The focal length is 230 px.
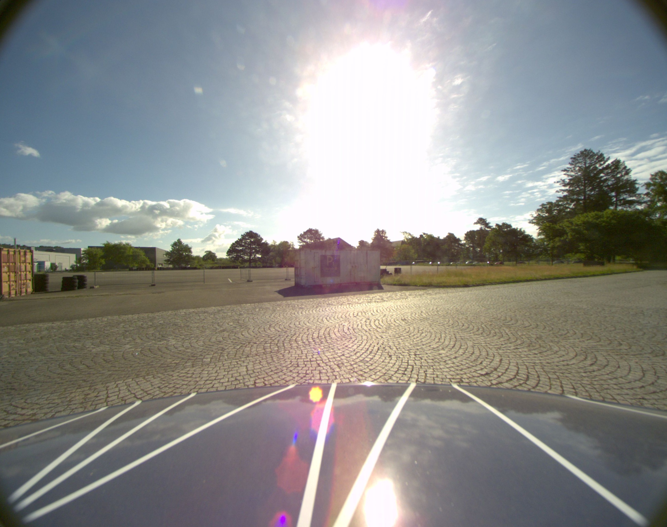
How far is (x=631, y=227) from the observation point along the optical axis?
4161cm

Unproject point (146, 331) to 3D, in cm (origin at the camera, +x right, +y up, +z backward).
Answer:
(-512, -176, -635)

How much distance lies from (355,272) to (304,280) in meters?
3.81

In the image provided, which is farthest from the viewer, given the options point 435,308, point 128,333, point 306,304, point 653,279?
point 653,279

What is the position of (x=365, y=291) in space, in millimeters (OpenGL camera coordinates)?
(1876, -1550, -14489)

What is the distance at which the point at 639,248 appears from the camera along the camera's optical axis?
4177 cm

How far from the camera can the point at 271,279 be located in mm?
24661

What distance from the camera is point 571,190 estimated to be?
188ft

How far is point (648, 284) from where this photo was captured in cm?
1672

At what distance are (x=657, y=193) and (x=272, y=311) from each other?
103 m

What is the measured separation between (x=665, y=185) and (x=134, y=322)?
116 metres

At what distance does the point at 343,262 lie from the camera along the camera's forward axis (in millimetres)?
16569

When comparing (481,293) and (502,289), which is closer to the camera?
(481,293)

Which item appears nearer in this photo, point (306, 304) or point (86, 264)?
point (306, 304)

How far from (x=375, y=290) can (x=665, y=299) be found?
42.0 feet

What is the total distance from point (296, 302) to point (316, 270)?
522 cm

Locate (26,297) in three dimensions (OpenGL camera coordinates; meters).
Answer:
(-17.28, -1.75, -13.11)

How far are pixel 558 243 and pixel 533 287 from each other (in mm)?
48141

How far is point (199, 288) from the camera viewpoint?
16.4 m

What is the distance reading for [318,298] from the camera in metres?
11.6

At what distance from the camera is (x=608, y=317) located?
6.95 meters

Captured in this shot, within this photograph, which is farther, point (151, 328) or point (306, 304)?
point (306, 304)

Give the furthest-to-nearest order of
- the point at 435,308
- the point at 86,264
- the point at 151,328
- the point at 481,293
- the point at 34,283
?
the point at 86,264 → the point at 34,283 → the point at 481,293 → the point at 435,308 → the point at 151,328
